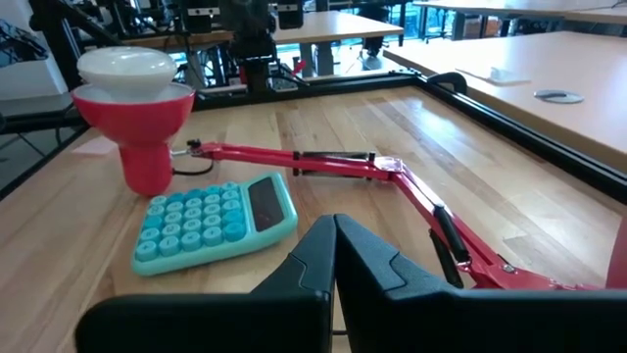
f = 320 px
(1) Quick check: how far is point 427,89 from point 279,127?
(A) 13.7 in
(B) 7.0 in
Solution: A
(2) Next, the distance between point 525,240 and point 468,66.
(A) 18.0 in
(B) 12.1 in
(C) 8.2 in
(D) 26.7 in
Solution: D
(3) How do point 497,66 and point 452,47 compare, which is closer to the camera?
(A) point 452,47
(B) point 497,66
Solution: B
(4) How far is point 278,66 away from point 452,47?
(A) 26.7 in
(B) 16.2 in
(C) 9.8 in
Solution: A
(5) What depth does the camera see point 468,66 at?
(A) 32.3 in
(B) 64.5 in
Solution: A
